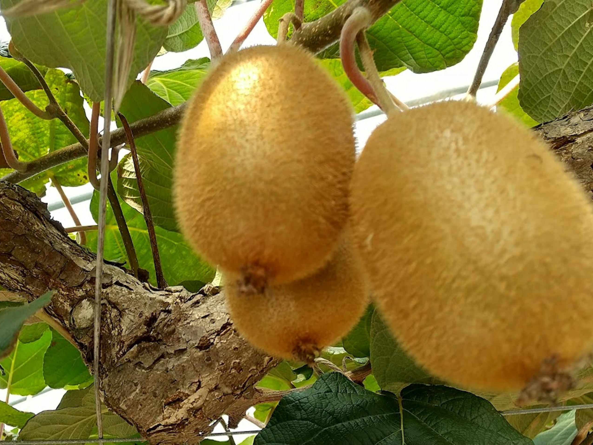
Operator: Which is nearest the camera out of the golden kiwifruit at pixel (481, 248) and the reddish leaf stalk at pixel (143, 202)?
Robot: the golden kiwifruit
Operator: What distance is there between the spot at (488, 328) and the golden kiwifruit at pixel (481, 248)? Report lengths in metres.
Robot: ~0.018 metres
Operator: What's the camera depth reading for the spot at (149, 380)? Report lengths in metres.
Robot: ~0.312 metres
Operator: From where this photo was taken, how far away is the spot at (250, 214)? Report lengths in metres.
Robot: ~0.219 metres
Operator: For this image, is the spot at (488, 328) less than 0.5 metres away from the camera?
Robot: yes
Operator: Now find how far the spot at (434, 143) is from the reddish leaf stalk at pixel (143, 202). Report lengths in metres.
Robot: ~0.185 metres
